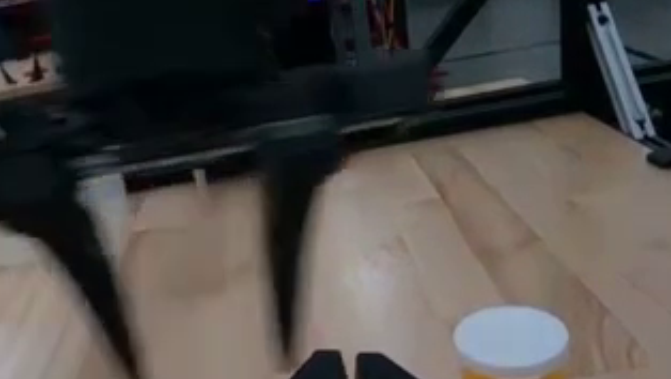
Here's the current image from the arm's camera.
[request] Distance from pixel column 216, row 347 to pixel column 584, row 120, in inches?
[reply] Approximately 19 inches.
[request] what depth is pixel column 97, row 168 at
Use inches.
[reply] Approximately 9 inches.
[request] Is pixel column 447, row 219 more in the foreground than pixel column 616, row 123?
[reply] yes
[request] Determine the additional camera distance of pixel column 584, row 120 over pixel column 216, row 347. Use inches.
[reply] 12 inches behind.
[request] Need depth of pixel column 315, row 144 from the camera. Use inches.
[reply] 9 inches, roughly.
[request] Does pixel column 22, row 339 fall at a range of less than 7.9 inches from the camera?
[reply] no
